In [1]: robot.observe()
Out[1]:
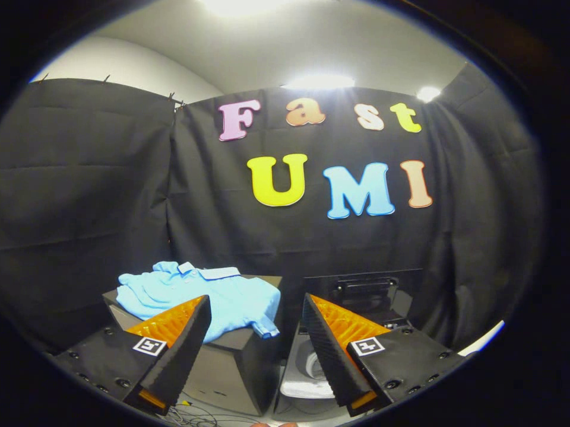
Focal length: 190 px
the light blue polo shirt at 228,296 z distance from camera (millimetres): 336
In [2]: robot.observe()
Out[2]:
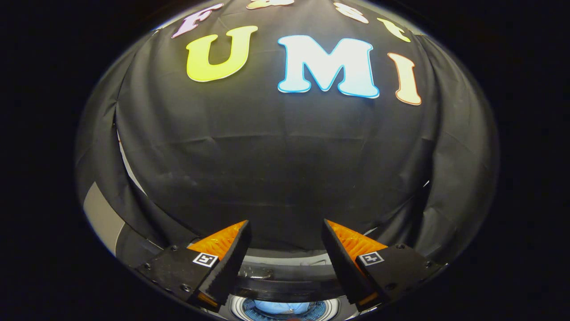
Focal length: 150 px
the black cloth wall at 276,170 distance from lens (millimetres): 606
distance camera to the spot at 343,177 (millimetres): 611
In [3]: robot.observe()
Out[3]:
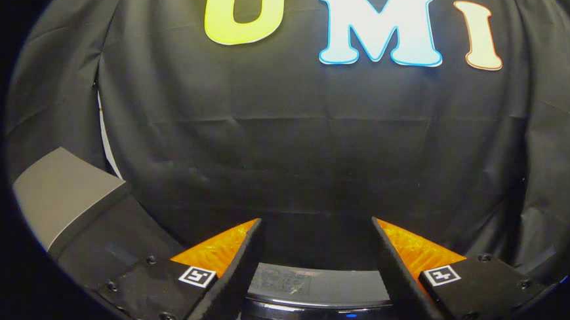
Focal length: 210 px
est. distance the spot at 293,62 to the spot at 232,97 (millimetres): 233
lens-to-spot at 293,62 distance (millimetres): 568
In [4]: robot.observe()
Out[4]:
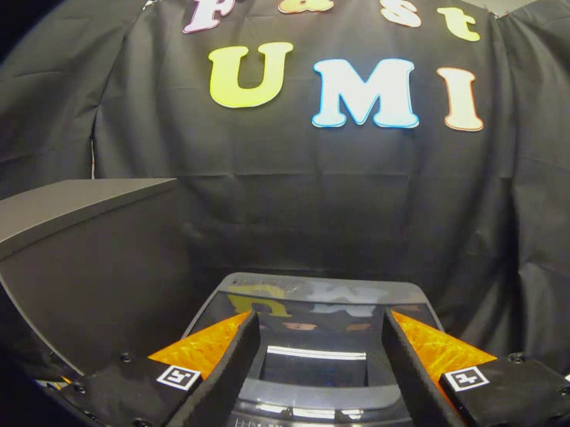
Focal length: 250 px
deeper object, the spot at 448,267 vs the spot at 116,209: spot at 448,267
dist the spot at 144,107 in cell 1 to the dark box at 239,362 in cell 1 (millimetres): 1461
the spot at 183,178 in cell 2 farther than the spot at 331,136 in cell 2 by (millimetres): 80
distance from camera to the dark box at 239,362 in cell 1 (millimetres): 195
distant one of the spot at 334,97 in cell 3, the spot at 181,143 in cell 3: spot at 181,143 in cell 3
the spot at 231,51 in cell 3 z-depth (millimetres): 589
